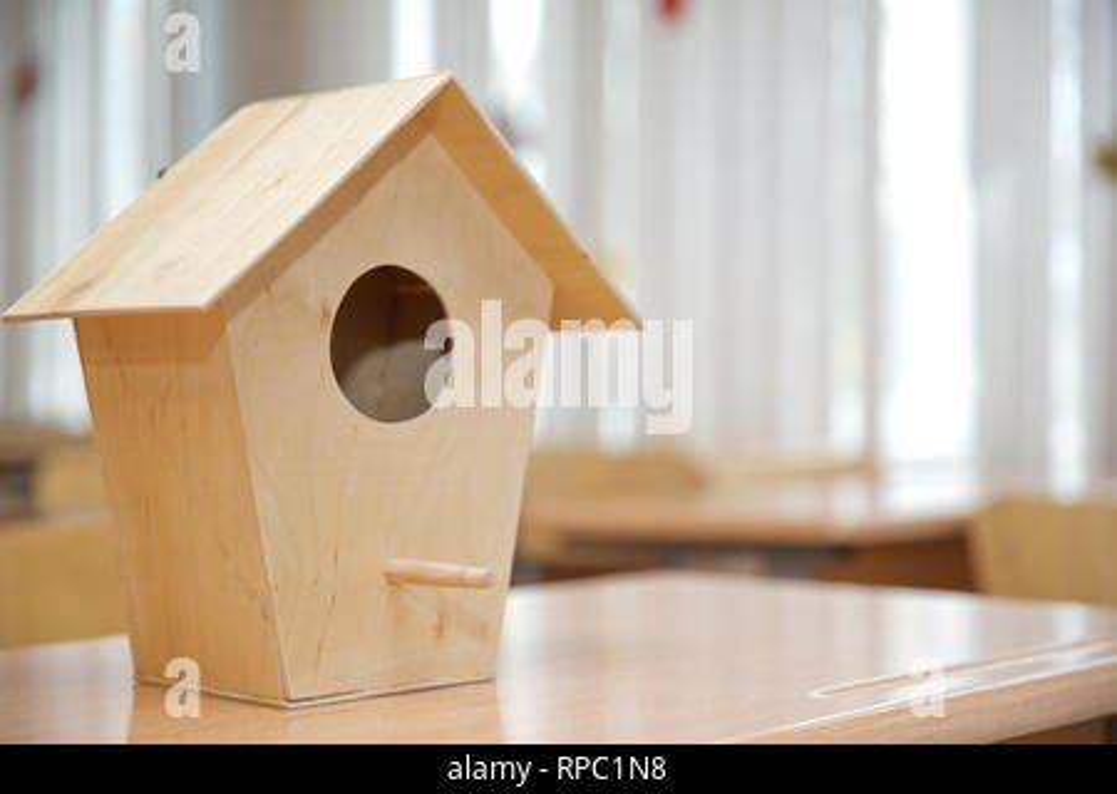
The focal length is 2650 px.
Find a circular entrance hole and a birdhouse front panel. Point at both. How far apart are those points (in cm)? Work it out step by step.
Circular entrance hole: at (385, 343), depth ≈ 109.2 cm
Birdhouse front panel: at (381, 425), depth ≈ 102.5 cm
Difference across the image ≈ 3.3 cm
Depth difference = 109.2 - 102.5 = 6.7 cm
Straight-line distance = sqrt(difference across the image^2 + depth difference^2) = sqrt(3.3^2 + 6.7^2) = 7.5 cm
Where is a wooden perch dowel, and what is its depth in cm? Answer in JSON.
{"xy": [438, 574], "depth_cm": 101.5}
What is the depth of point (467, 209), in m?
1.064
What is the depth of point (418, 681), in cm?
103.8
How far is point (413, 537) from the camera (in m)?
1.036
